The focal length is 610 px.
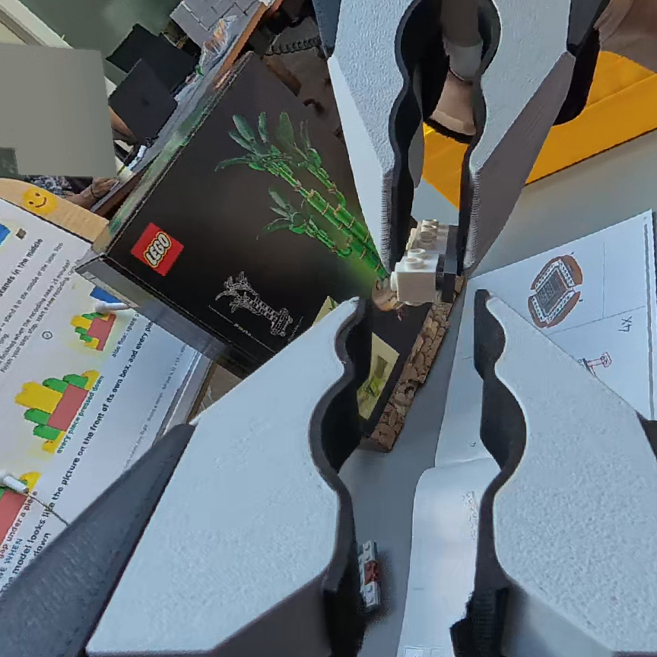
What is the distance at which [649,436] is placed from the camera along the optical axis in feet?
0.275

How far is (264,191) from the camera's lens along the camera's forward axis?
45.9cm

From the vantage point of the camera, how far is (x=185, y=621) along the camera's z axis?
2.71 inches

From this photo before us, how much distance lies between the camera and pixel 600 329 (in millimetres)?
415

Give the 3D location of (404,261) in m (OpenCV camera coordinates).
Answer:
(0.021, -0.017, 0.156)

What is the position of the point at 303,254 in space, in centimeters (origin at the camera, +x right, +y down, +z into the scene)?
(-1.2, -5.4, 47.3)

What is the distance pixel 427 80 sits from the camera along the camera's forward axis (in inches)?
8.10

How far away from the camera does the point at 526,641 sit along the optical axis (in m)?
0.065

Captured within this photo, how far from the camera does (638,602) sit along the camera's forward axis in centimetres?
6.2

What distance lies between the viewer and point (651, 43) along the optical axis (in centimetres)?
26.4

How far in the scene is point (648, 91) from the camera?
1.551 feet

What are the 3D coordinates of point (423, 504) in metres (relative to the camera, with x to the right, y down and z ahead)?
(0.072, 0.128, 0.430)
